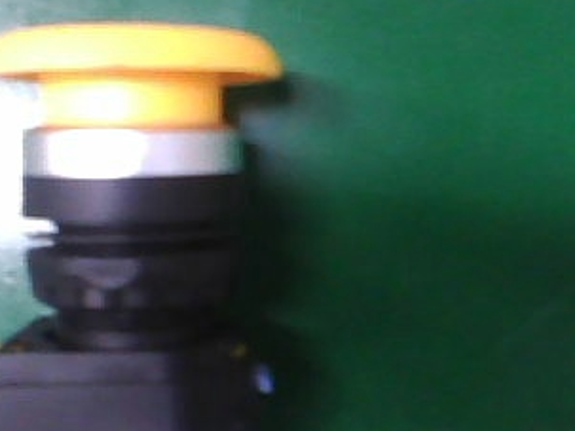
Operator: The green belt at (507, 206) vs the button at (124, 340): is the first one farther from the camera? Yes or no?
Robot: Yes.
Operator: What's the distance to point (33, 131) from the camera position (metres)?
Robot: 0.11 m.
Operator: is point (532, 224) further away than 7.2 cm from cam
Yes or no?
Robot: Yes.
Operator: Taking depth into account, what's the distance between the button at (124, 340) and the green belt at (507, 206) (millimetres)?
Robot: 69 mm.
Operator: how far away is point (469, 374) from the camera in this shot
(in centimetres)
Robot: 15 cm.
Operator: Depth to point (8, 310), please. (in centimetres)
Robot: 14 cm.
